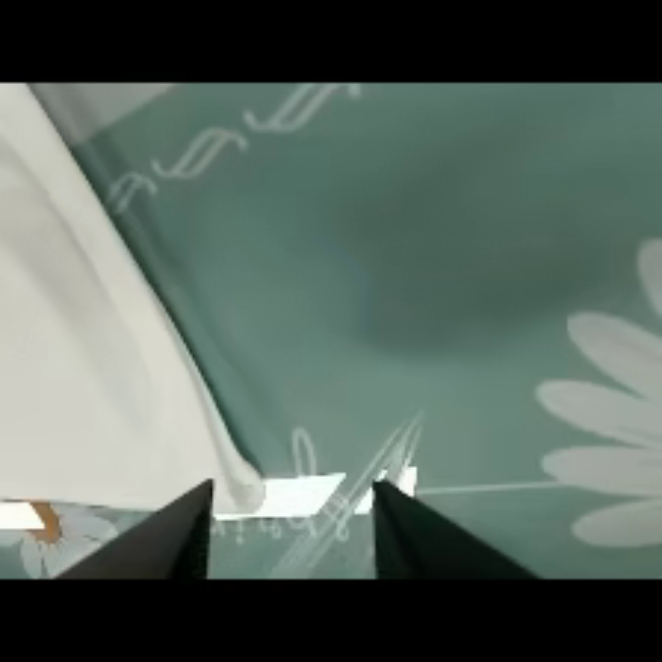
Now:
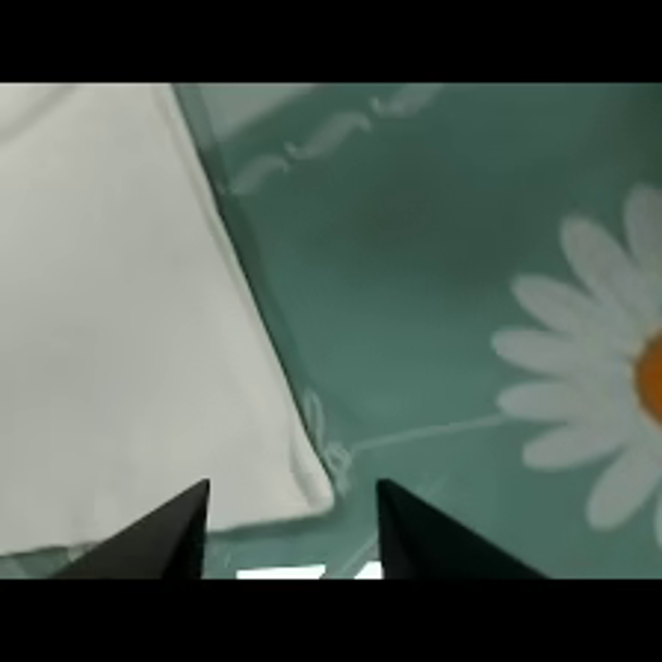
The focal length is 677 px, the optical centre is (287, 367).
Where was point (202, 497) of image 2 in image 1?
on the gripper
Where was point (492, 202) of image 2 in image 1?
[513, 202]
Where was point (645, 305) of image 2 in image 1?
out of view
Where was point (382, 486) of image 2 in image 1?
on the gripper
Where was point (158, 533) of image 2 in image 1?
on the gripper
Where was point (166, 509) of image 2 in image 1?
on the gripper
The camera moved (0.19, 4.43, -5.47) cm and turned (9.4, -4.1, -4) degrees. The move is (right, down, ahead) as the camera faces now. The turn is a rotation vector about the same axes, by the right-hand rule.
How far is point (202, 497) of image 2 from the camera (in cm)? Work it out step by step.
In image 1: it moves with the camera, so can't triangulate
Depth by eye ≈ 18.0 cm
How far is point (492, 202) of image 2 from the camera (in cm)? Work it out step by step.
In image 1: (513, 202)
Lens distortion: small
Without the rotation = (513, 202) rotated by (-9.4, 4.1, 4) degrees = (569, 331)
Parallax in y = 331 − 202 = 129 px
Pixels from centre = 331 − 367 = -36 px
Depth = (focal length × move down − pixels from centre × move ahead) / parallax = (677 × 4.43 − (-36) × (-5.47)) / 129 = (2999.11 − 196.92) / 129 = 2802.19 / 129 = 21.7 cm
